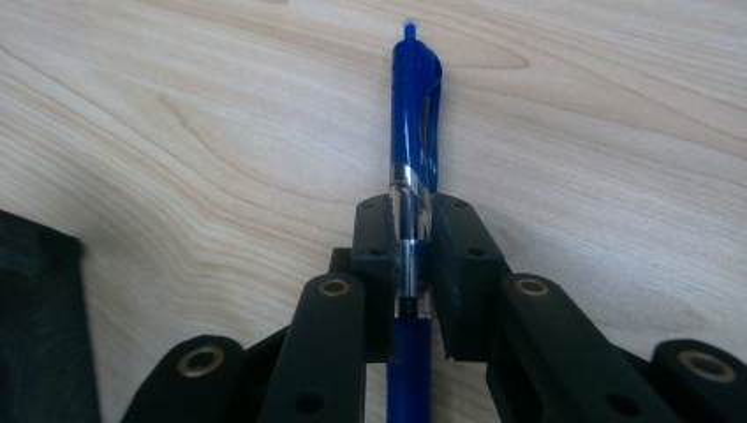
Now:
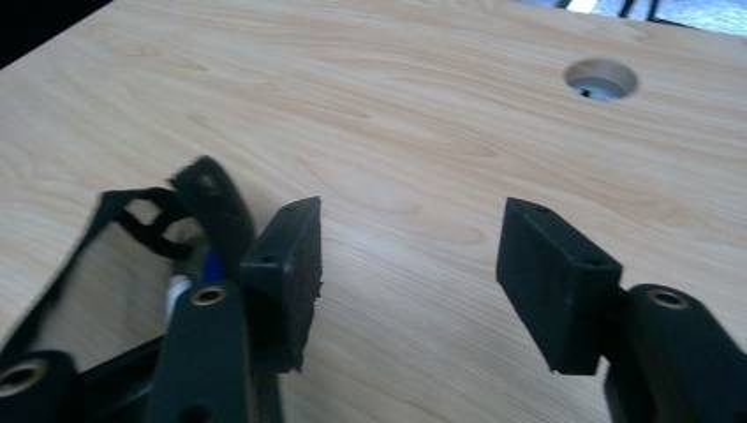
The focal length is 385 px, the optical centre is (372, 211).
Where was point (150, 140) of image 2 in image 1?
out of view
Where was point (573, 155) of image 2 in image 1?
[681, 56]
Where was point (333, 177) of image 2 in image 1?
[227, 133]
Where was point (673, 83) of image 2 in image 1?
out of view
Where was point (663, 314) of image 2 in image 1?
on the gripper
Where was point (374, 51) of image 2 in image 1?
out of view
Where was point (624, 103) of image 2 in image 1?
out of view
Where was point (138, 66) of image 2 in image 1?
out of view
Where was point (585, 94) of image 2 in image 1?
out of view
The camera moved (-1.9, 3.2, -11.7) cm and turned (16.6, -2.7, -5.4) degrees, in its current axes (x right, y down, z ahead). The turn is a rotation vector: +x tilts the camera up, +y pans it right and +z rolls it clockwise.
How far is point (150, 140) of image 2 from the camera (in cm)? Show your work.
Same point in image 1: out of view, so can't triangulate
Depth ≈ 31.0 cm
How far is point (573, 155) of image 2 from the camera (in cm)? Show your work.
Same point in image 1: (681, 56)
Lens distortion: small
Corrected for the turn = (681, 56) rotated by (-16.6, 2.7, 5.4) degrees = (700, 201)
Shift in x = 700 − 573 = 127 px
Pixels from centre = 700 − 372 = 328 px
Depth = (focal length × move right − pixels from centre × move ahead) / shift = (385 × (-1.9) − 328 × (-11.7)) / 127 = (-731.5 − (-3837.6)) / 127 = 3106.1 / 127 = 24.5 cm
